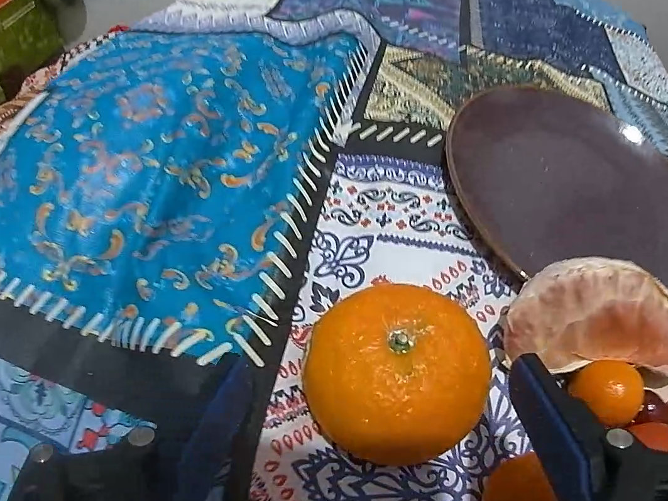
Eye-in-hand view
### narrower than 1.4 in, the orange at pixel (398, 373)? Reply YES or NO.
NO

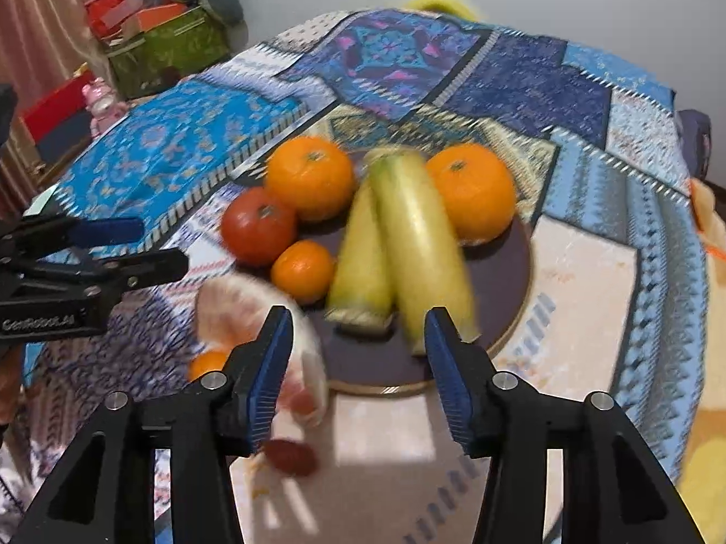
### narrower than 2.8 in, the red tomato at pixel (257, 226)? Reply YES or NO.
YES

